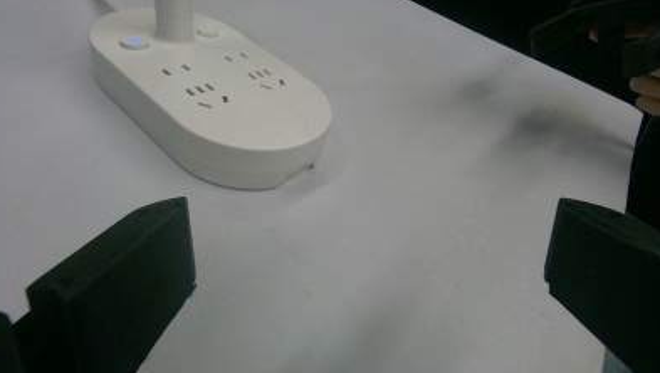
the depth at the spot at <301, 200>? Answer in a sentence.

The distance from the camera to the spot at <301, 200> is 20.6 centimetres.

how far away is the spot at <39, 256> from the camera in this shot
Answer in a sentence.

Along the camera's viewing axis, the spot at <39, 256> is 14.8 centimetres out.

In three-dimensional space, how far apart are the spot at <240, 239> and the small blue-lit button located at <133, 41>? Answer in a sentence.

As the crow flies, the spot at <240, 239> to the small blue-lit button located at <133, 41> is 15.0 centimetres.

What's the depth of the small blue-lit button located at <133, 41> in this frame? Answer in a sentence.

The distance from the camera to the small blue-lit button located at <133, 41> is 22.6 centimetres.

